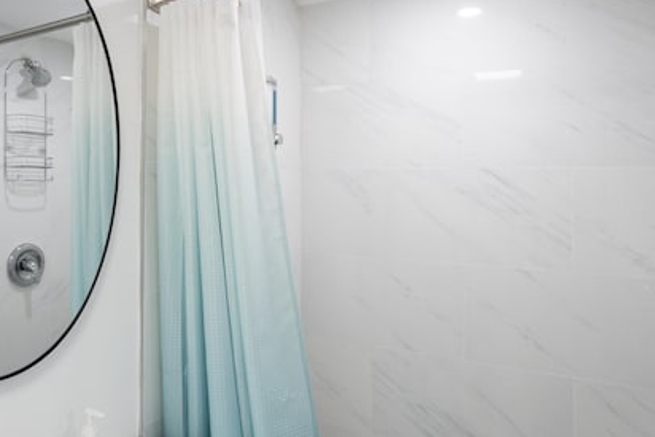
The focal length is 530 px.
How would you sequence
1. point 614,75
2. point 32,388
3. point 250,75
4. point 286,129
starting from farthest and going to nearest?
1. point 286,129
2. point 614,75
3. point 250,75
4. point 32,388

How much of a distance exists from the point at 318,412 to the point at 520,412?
80 cm

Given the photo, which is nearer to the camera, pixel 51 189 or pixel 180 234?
pixel 51 189

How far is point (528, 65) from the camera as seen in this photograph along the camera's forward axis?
1.91m

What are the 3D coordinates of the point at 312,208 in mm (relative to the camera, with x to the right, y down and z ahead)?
(-70, -43, 2278)

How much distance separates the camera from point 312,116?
2.25 metres

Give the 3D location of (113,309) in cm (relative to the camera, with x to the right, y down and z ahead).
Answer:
(-57, 24, 137)

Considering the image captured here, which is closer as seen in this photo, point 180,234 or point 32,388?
point 32,388

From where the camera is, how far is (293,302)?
146 centimetres

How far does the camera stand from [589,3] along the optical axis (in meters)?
1.83

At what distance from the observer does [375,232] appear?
7.07 ft

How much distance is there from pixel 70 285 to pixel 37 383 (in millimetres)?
227

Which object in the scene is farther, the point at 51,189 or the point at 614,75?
the point at 614,75

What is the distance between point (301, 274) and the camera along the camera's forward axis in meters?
2.30

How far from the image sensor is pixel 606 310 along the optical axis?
185cm

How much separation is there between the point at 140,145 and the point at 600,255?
1525 millimetres

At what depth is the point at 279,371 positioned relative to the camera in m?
1.41

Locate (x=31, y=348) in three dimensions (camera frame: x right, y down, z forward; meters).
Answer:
(-0.66, 0.29, 1.13)

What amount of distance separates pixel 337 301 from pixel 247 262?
0.93m

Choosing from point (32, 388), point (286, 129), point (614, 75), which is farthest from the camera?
point (286, 129)

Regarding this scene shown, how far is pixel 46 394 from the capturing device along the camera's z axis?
3.89 feet

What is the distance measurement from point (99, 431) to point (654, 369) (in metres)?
1.70

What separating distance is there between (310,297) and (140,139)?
3.68 ft
